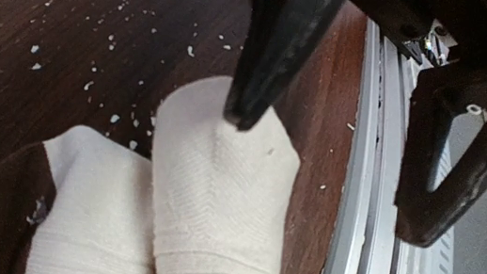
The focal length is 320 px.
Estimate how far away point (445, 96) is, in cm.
9.4
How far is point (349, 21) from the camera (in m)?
0.265
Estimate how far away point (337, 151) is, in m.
0.177
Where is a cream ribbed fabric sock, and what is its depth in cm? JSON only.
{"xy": [223, 180], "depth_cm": 8.3}
